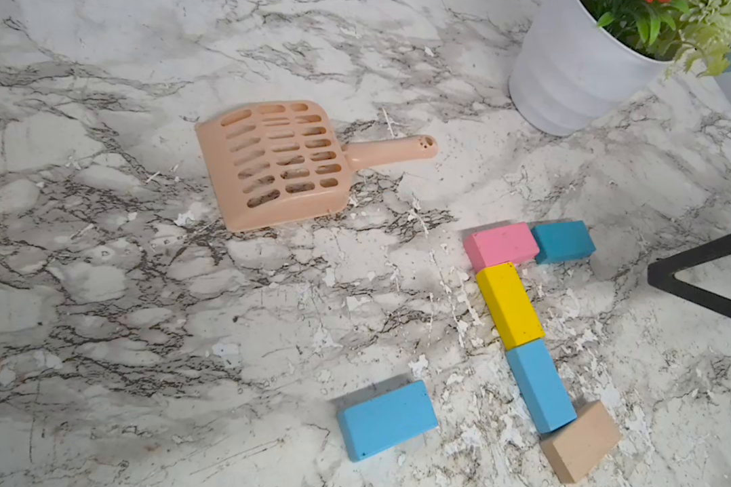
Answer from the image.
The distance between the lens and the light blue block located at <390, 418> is 279 millimetres.
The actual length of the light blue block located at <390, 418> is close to 60 millimetres.
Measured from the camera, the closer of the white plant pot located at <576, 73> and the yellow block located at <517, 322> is the yellow block.
